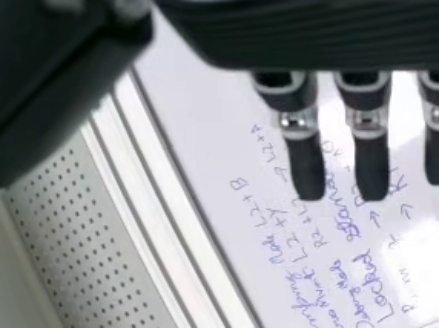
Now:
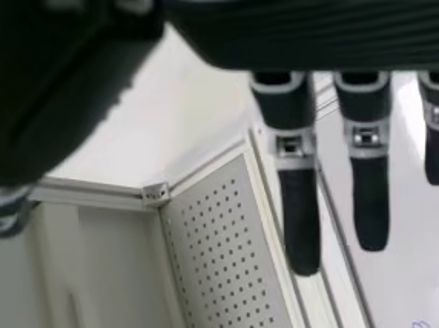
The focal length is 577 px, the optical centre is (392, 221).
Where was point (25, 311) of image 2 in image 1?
out of view
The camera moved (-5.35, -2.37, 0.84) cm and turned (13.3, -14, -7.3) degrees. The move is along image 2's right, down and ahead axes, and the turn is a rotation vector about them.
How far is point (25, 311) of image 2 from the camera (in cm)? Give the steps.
In image 1: out of view, so can't triangulate
Depth by eye ≈ 61.3 cm
